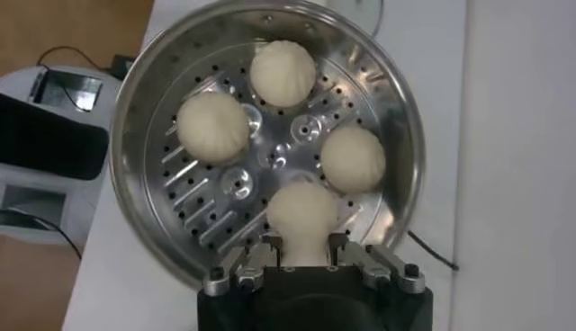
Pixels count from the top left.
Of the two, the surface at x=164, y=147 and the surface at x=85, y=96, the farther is the surface at x=85, y=96.
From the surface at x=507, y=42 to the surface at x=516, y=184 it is 245 mm.
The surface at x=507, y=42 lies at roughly 490 mm from the camera.
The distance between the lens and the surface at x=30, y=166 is 784 mm.
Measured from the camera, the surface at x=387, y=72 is 306 mm away.
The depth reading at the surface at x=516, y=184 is 421 mm.
